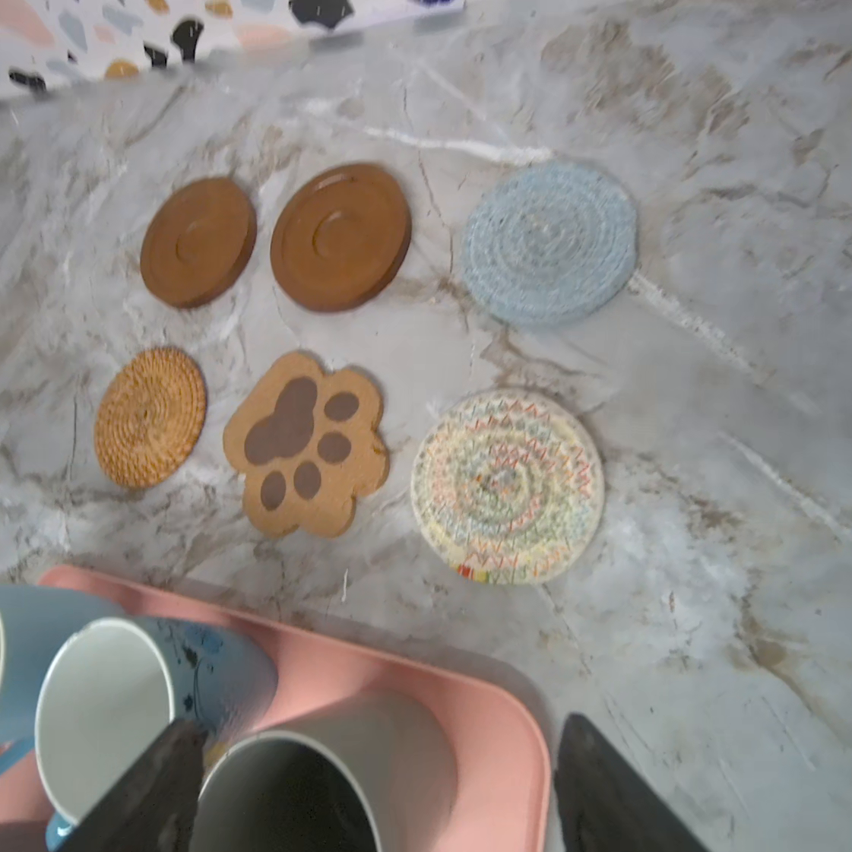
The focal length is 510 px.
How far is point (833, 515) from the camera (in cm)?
23.9
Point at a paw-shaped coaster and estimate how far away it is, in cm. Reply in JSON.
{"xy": [300, 438], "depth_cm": 34.3}
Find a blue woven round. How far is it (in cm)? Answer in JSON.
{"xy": [553, 223], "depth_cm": 31.5}
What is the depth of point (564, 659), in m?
0.265
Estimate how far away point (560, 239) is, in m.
0.311
